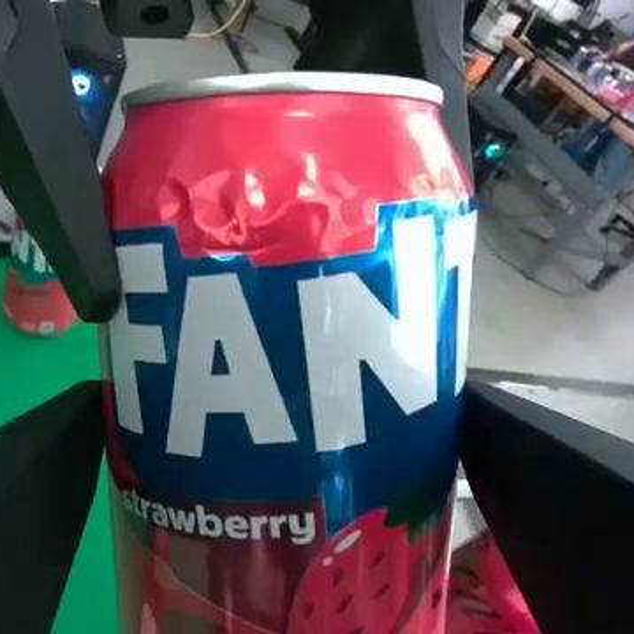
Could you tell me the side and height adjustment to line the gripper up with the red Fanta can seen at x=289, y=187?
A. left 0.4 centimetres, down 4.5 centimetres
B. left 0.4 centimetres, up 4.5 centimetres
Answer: B
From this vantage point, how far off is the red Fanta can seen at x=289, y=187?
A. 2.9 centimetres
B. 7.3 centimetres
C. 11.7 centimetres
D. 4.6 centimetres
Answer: B
